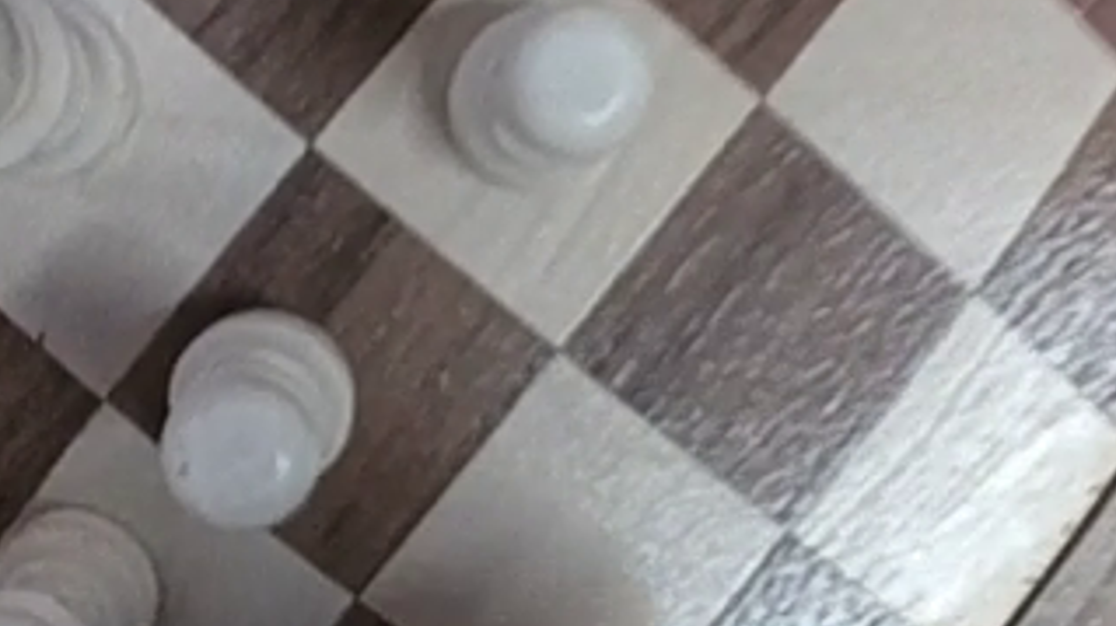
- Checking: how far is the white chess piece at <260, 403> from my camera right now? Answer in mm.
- 80 mm
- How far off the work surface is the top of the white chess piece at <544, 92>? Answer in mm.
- 52 mm
